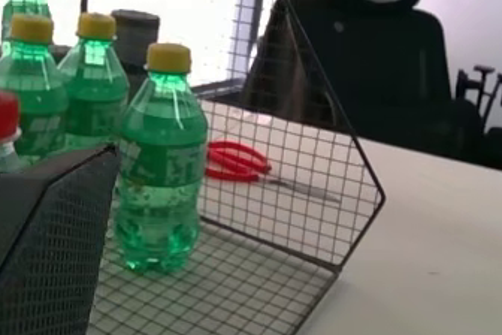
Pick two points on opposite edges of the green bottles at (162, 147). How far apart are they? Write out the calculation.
Real span ≈ 15.7 cm
Edge pixels: (157, 271), (167, 43)
Apparent span = √((167 − 157)² + (271 − 43)²) = 228 px
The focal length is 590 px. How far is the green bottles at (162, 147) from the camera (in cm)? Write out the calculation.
Distance from the camera = focal length × real span / apparent span = 590 × 15.7 / 228 = 40.6 cm
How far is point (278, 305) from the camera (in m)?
0.399
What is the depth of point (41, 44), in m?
0.391
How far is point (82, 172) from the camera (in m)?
0.085
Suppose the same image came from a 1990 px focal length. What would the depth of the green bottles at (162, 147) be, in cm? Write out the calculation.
Distance from the camera = focal length × real span / apparent span = 1990 × 15.7 / 228 = 137.0 cm
